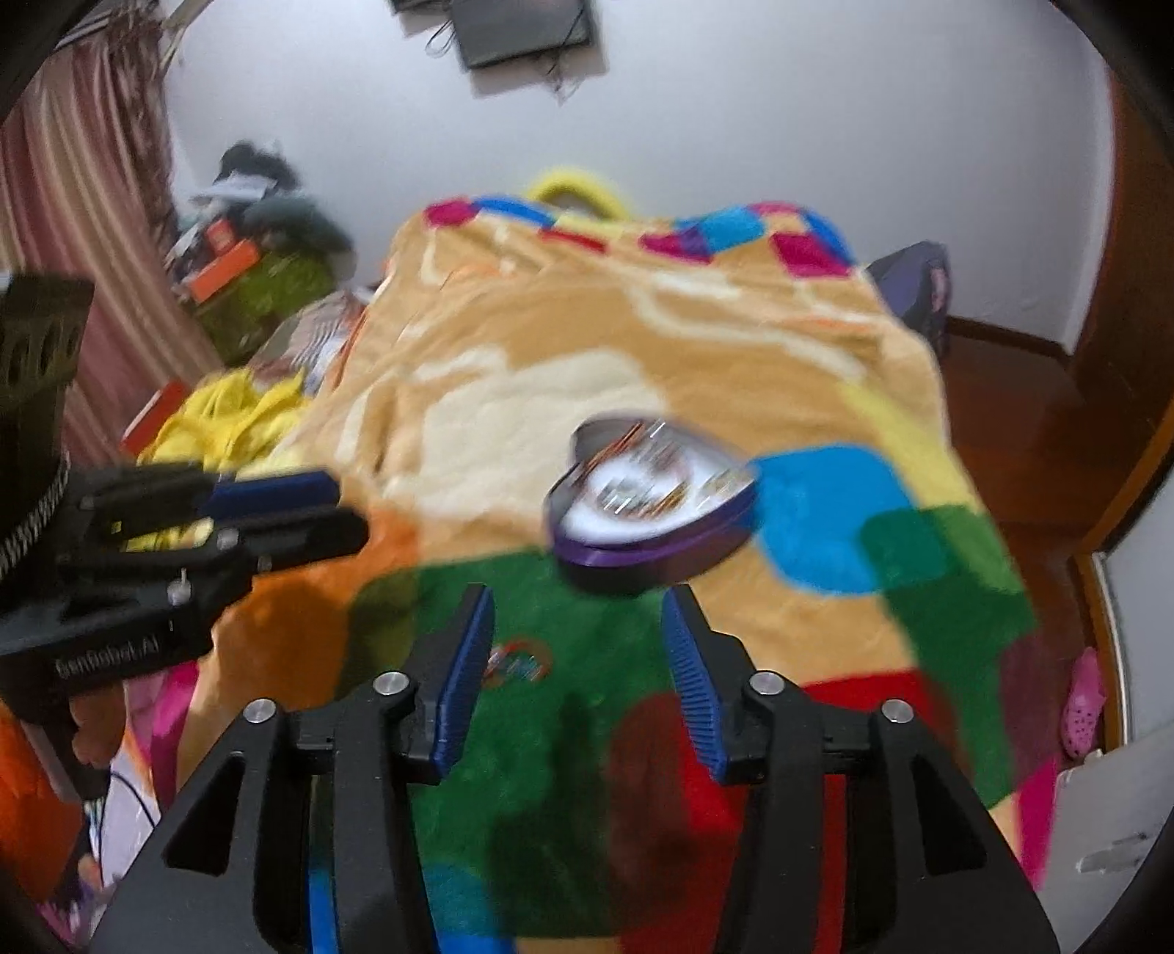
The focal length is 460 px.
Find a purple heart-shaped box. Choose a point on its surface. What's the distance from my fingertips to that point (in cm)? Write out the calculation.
Where the fingertips would meet: at (575, 610), depth ≈ 12.9 cm
Purple heart-shaped box: at (666, 558), depth ≈ 18.1 cm
Ahead = object depth − fingertip depth = 18.1 − 12.9 = 5.2 cm
Right of the fingertips ≈ 3.8 cm
Down from the fingertips ≈ -0.7 cm
Straight-line distance = √(ahead² + right² + down²) = √(5.2² + 3.8² + (-0.7)²) = 6.5 cm
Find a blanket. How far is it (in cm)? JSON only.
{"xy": [580, 826], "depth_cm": 12.8}
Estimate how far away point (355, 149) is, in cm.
114.0
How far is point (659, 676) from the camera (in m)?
0.17
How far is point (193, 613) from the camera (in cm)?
7.4
